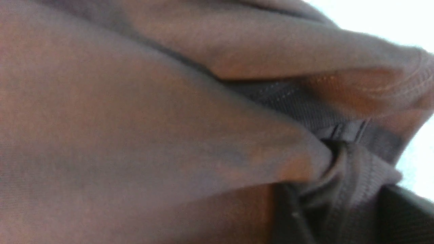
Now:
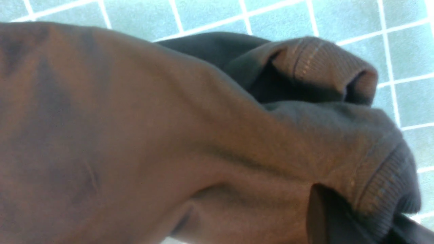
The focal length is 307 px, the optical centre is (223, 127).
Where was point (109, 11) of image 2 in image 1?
out of view
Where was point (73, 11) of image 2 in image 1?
out of view
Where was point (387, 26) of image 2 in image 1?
out of view
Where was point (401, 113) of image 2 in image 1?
out of view
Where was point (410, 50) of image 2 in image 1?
out of view
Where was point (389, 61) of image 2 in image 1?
out of view
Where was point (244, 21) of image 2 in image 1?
out of view
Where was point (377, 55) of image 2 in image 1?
out of view
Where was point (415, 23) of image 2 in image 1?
out of view
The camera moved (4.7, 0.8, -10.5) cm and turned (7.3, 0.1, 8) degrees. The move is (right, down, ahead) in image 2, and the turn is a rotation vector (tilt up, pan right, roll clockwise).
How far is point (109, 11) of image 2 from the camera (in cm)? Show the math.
In image 1: out of view, so can't triangulate
Depth ≈ 20.6 cm
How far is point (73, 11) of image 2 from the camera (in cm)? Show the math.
In image 1: out of view, so can't triangulate
Depth ≈ 20.4 cm
